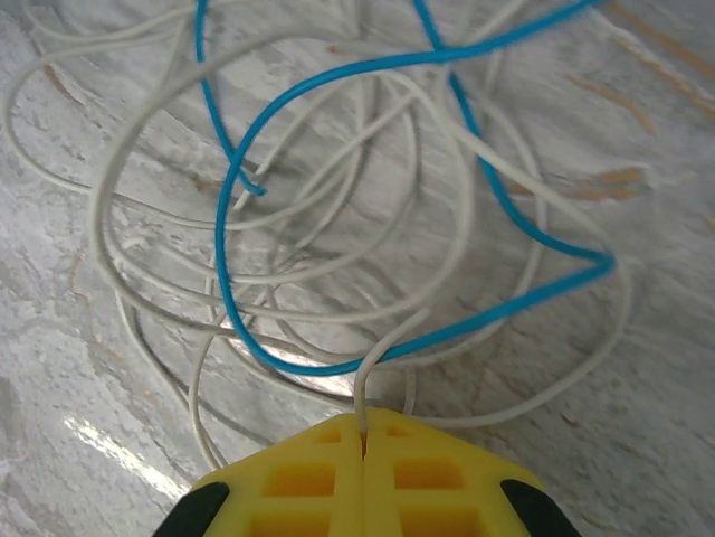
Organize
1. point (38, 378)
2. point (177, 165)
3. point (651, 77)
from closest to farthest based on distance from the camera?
point (651, 77), point (177, 165), point (38, 378)

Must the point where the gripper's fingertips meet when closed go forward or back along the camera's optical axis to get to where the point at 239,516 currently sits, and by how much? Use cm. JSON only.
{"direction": "back", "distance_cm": 3.7}

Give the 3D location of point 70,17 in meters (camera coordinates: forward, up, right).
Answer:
(0.116, 0.068, -0.077)

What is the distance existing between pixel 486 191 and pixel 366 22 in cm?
4.4

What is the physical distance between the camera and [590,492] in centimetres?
8.5

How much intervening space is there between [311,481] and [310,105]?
0.250 ft

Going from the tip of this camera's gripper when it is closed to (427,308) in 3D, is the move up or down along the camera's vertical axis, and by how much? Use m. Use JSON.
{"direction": "up", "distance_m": 0.027}

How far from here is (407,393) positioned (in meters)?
0.10

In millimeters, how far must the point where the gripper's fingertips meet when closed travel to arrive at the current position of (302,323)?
28

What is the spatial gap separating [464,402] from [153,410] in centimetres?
8.2

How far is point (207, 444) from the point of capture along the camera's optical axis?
0.11 m

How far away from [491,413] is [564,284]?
0.03m

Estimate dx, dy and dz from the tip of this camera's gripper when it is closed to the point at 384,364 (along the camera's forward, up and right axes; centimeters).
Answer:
(0.3, 1.5, 0.5)

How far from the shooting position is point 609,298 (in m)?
0.08

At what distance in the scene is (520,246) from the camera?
86 millimetres

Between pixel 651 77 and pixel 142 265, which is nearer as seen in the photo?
pixel 651 77

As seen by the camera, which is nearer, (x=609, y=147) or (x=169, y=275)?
(x=609, y=147)

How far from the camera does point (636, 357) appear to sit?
0.266ft

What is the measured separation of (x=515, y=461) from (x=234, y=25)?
0.378 ft

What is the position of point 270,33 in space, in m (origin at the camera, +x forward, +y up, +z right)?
(0.099, 0.054, -0.020)

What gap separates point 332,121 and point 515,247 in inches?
1.87

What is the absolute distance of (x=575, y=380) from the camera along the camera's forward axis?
8.5cm

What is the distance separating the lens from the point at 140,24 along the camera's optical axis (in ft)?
0.36

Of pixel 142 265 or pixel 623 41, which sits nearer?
pixel 623 41

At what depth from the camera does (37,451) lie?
0.434 ft

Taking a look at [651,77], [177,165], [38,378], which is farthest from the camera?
[38,378]

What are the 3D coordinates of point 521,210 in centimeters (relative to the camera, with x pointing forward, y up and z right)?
(8.5, 1.1, 3.2)
